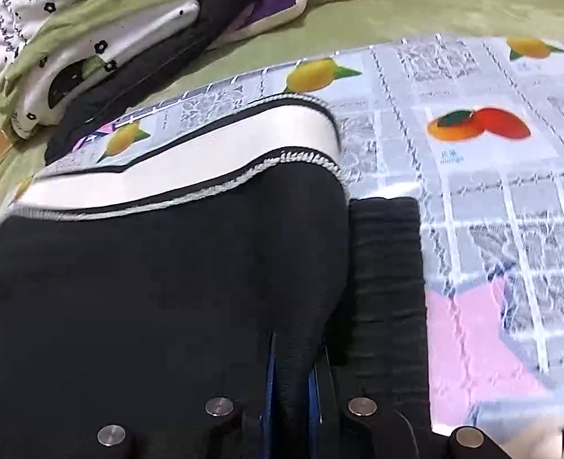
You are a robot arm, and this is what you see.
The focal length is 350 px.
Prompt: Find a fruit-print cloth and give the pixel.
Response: (537, 217)

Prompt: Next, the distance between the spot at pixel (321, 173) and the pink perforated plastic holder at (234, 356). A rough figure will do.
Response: no pink perforated plastic holder in this image

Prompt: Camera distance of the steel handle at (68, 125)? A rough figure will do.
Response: not visible

